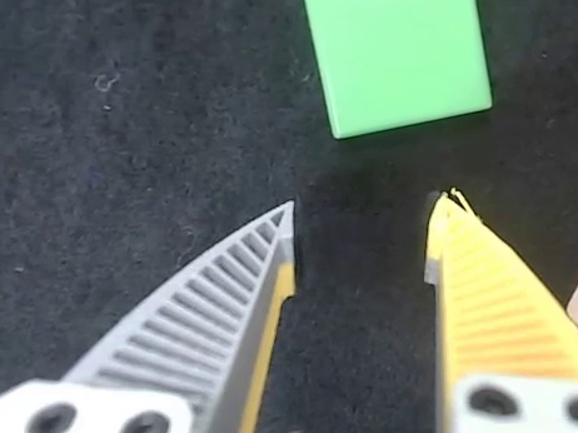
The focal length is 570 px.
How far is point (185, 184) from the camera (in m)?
0.14
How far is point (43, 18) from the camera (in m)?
0.13
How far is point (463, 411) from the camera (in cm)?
7.2
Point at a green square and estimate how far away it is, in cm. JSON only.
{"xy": [397, 40], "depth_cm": 12.0}
